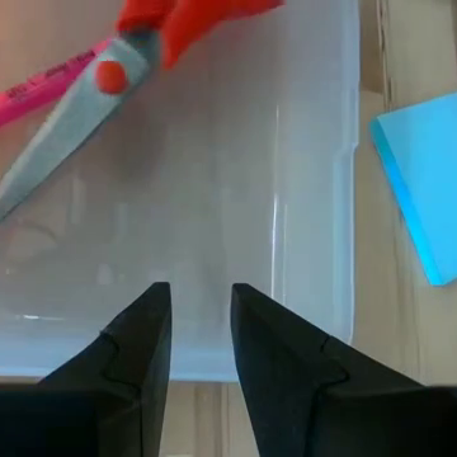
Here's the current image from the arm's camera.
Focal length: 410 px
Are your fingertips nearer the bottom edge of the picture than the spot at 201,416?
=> no
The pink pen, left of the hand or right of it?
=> left
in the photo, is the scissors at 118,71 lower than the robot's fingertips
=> no
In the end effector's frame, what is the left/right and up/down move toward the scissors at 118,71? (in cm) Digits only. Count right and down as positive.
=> -2.7, -5.9
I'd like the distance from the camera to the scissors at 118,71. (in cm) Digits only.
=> 13.4
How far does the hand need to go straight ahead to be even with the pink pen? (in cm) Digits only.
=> 4.8
